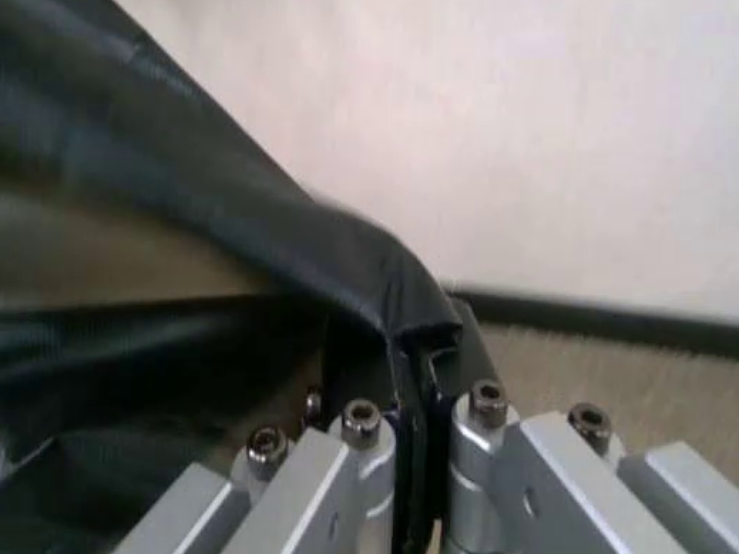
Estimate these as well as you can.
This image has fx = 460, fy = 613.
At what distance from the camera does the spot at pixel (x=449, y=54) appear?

0.373 m

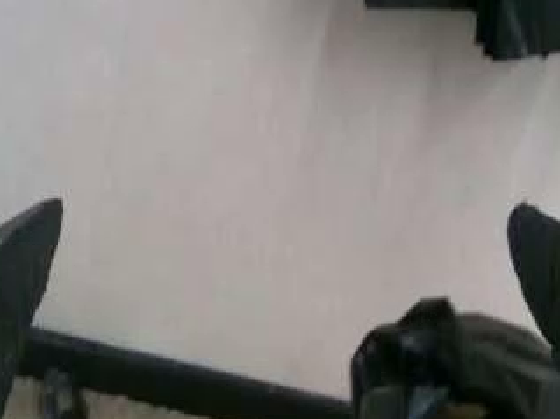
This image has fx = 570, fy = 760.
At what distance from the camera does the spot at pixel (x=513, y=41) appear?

0.415 m

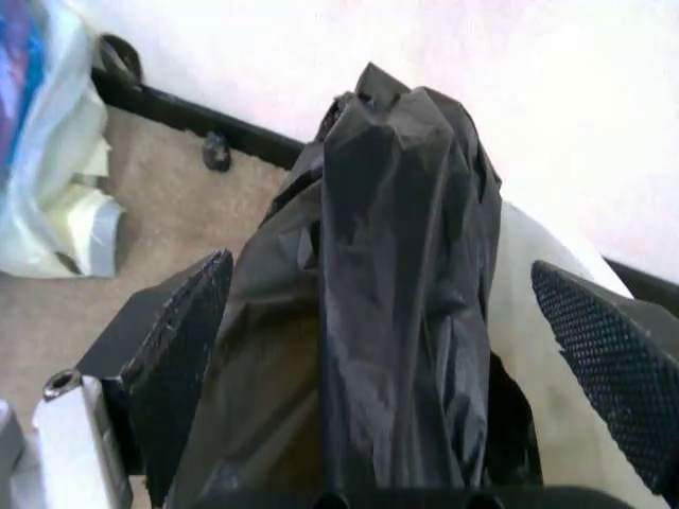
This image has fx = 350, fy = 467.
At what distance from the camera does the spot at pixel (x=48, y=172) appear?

0.436 m

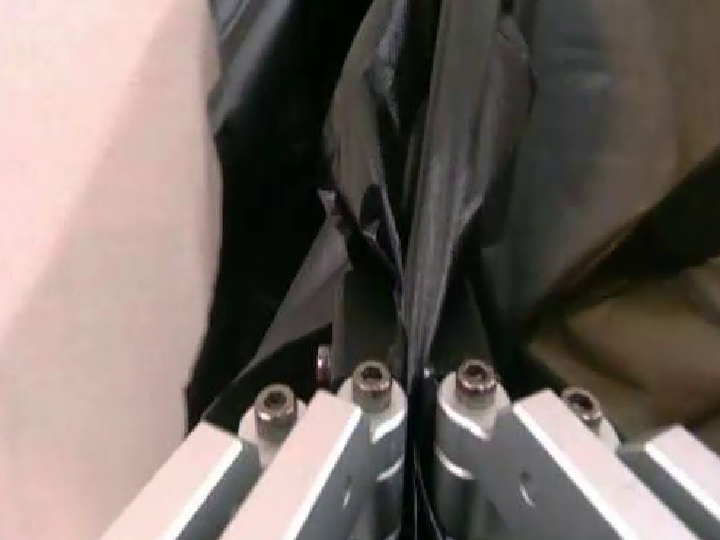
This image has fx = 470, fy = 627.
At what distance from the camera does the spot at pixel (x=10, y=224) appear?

0.225 m

